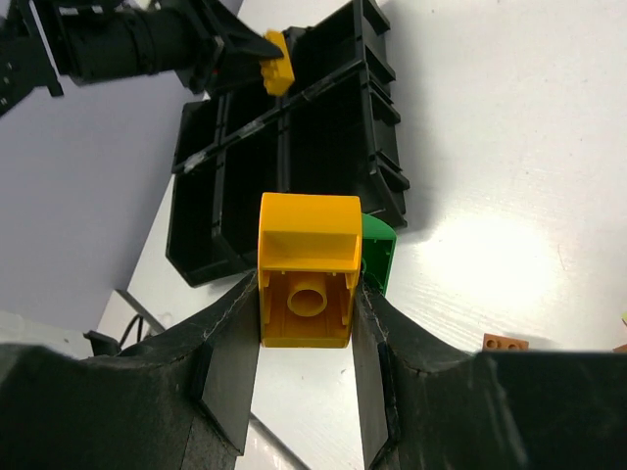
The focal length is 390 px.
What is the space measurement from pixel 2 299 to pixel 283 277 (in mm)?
788

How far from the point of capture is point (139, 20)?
332mm

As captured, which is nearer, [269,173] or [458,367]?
[458,367]

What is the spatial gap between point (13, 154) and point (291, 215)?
2.419 feet

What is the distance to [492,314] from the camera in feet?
1.109

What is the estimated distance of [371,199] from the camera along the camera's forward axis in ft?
1.464

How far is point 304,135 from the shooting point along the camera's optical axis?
0.488 metres

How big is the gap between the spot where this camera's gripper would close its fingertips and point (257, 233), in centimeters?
40.9

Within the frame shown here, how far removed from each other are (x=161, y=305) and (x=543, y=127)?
0.643m

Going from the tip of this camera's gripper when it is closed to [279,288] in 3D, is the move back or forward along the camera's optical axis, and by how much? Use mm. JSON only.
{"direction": "back", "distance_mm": 19}

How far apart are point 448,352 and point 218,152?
1.729 feet

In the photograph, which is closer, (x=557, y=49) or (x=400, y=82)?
(x=557, y=49)

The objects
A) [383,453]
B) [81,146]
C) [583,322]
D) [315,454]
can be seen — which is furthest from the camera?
[81,146]

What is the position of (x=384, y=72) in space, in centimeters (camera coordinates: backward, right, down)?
(-46.5, 7.7, -19.4)

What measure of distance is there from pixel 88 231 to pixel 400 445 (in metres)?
0.831

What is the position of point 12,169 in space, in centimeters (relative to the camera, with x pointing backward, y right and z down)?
(-64.2, -52.2, -10.7)

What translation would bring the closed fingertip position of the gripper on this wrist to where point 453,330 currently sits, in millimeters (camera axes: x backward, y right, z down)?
(-207, 128, 72)

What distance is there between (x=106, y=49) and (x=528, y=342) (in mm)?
417

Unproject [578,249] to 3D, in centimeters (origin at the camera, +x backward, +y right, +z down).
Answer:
(-31.0, 21.0, 1.3)

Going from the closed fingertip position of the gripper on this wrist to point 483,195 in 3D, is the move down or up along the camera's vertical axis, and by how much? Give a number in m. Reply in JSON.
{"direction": "up", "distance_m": 0.055}

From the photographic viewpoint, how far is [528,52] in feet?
1.251

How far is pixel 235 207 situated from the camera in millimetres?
531

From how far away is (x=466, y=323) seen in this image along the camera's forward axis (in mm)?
350

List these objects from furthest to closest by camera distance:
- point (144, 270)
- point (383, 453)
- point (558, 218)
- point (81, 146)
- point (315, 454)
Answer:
point (144, 270), point (81, 146), point (315, 454), point (558, 218), point (383, 453)

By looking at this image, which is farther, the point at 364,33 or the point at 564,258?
the point at 364,33

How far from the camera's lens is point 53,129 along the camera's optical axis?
2.188 ft

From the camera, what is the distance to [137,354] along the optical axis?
0.231 ft
